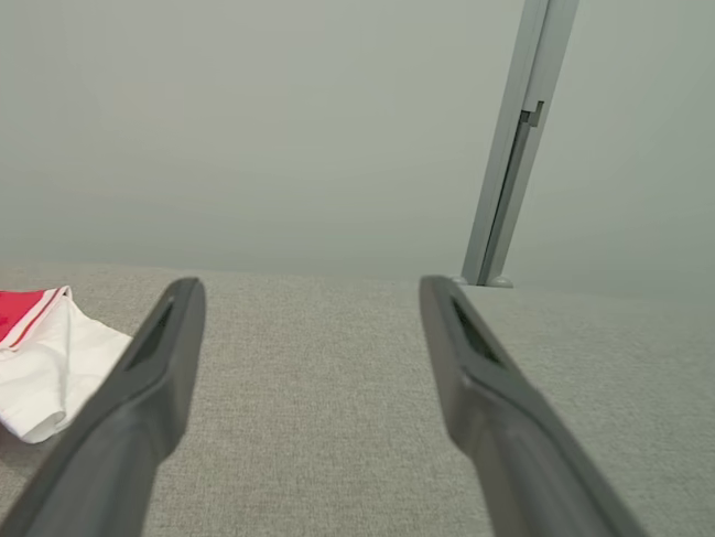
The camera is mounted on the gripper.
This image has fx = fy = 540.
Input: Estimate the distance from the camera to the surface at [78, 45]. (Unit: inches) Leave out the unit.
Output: 23.2
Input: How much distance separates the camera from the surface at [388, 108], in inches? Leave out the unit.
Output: 26.5
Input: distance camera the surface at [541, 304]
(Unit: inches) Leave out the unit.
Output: 18.9
